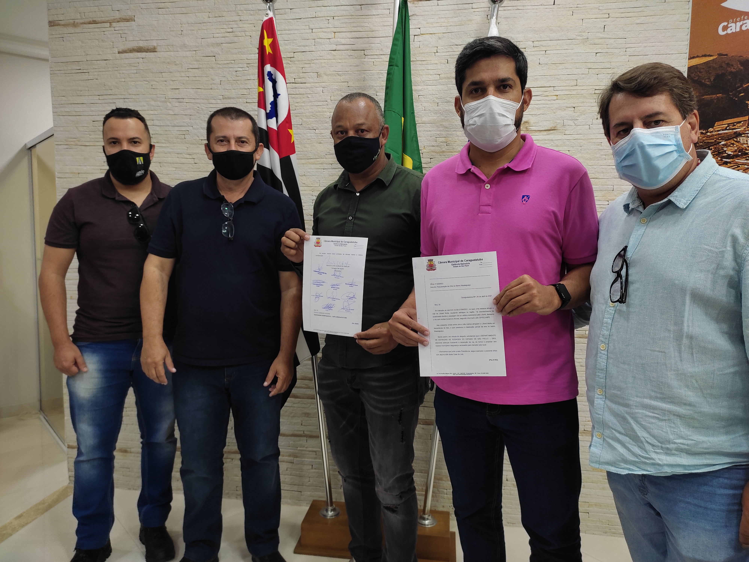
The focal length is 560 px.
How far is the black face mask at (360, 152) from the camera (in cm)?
179.0
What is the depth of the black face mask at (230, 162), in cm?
184.0
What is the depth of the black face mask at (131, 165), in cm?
197.0
